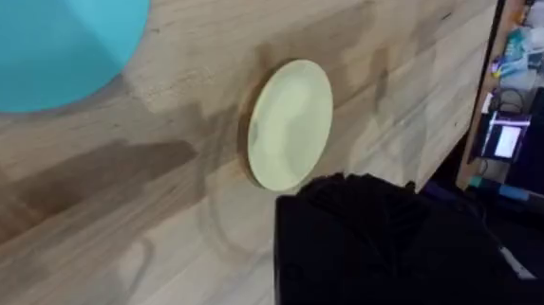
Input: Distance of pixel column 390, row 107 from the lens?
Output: 18.7 inches
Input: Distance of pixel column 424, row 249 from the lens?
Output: 5.4 inches
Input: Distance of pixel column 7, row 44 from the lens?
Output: 5.4 inches
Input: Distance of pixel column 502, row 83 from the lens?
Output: 77.5 inches
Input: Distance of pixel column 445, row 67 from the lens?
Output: 24.2 inches
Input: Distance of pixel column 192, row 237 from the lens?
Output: 9.9 inches
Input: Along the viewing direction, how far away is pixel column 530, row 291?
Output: 4.2 inches
